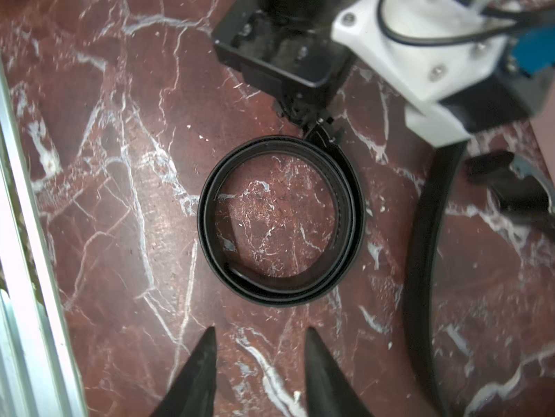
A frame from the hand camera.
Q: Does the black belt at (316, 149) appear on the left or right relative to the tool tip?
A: Right, as far as I can tell.
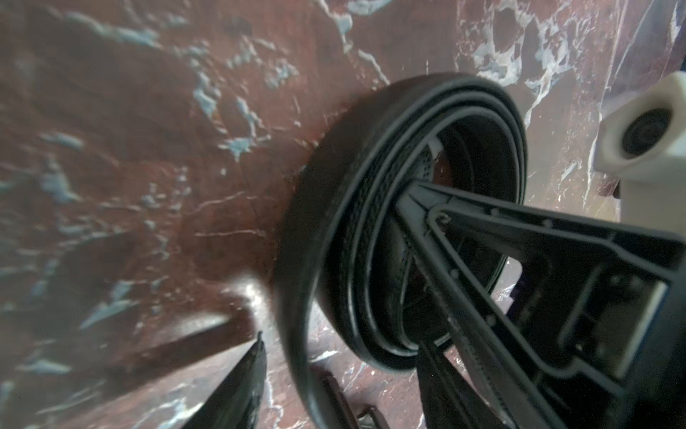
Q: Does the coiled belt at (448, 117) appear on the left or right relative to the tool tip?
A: Right, as far as I can tell.
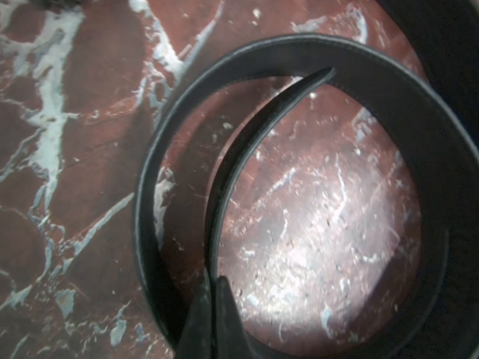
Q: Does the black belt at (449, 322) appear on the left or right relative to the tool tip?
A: Right, as far as I can tell.
